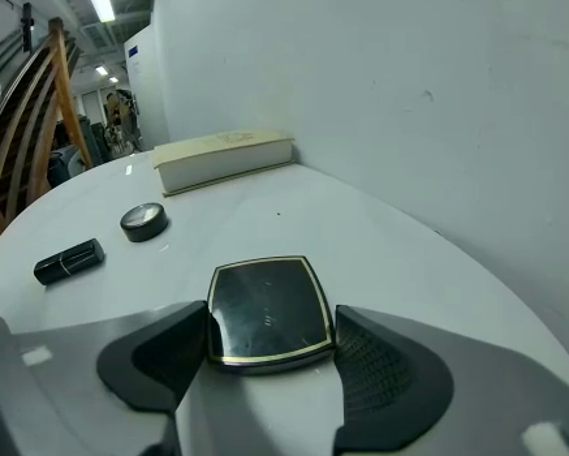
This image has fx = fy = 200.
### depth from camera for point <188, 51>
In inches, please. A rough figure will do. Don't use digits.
twenty-six inches

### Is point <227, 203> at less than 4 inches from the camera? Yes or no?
no

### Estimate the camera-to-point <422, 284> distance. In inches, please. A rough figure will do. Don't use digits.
five inches

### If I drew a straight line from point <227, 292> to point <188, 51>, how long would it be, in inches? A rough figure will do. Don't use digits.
forty-four inches

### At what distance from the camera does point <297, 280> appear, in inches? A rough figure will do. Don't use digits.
four inches

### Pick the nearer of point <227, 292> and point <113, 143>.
point <227, 292>

